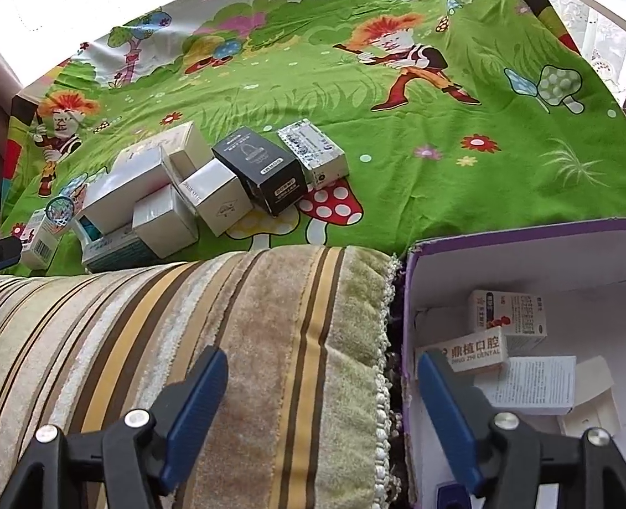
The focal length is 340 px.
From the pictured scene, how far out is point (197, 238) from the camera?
28.0 centimetres

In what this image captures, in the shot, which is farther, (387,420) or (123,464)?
(387,420)

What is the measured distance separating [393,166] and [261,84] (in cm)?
25.9

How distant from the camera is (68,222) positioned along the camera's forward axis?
0.966ft

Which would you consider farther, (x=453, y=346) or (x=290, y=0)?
(x=290, y=0)

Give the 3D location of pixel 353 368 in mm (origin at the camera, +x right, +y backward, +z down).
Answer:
(18, -146, 51)

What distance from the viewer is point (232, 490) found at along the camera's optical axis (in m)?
0.096

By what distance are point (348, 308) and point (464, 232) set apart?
11.2 cm

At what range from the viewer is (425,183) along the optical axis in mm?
257

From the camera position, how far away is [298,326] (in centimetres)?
15.3

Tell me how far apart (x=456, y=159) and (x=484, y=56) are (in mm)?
162

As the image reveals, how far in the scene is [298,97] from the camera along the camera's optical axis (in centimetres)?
37.9

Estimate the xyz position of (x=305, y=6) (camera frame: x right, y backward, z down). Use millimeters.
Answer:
(-17, -500, -448)

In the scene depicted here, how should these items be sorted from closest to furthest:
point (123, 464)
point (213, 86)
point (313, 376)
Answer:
1. point (123, 464)
2. point (313, 376)
3. point (213, 86)

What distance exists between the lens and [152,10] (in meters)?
0.561

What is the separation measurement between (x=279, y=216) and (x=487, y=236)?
0.528 ft

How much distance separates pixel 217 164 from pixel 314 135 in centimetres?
8.7

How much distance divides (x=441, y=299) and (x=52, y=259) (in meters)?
0.438

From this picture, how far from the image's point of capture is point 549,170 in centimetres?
23.1

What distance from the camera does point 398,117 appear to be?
315 mm

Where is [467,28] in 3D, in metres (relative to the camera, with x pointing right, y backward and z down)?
(0.189, -0.324, -0.283)

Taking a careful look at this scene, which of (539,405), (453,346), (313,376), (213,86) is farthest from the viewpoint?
(213,86)

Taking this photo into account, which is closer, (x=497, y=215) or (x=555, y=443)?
(x=555, y=443)
